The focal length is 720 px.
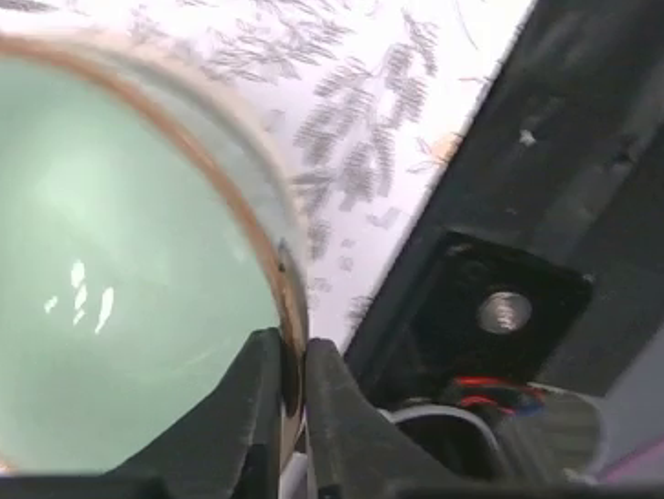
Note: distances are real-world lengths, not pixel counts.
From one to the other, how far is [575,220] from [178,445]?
222 millimetres

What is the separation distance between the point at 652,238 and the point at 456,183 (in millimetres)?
86

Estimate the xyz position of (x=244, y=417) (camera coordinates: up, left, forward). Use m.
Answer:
(-0.023, 0.012, 0.097)

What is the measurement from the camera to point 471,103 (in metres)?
0.242

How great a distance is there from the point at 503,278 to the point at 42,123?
18.8 cm

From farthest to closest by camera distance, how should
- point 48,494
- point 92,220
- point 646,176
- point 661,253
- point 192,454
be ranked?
1. point 661,253
2. point 646,176
3. point 92,220
4. point 192,454
5. point 48,494

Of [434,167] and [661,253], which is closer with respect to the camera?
[434,167]

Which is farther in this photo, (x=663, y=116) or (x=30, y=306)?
(x=663, y=116)

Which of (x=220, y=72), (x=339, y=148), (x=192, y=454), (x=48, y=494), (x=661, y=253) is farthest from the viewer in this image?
(x=661, y=253)

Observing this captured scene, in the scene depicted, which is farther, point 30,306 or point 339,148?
point 339,148

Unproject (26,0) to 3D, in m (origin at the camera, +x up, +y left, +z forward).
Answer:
(0.072, 0.088, 0.204)

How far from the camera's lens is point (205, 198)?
16.1 centimetres

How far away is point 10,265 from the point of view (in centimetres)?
17.6

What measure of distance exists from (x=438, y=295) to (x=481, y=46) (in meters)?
0.098

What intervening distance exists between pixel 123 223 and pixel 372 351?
0.492ft

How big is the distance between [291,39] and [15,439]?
0.140 meters

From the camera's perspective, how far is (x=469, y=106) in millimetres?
243

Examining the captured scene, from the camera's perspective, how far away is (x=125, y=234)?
17.1 cm

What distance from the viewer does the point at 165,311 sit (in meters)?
0.178

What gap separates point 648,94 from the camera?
0.823 ft

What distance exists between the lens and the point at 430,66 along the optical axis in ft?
0.766

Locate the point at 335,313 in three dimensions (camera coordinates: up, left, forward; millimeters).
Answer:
(-25, -1, 282)

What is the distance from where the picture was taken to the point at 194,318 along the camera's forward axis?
176 mm
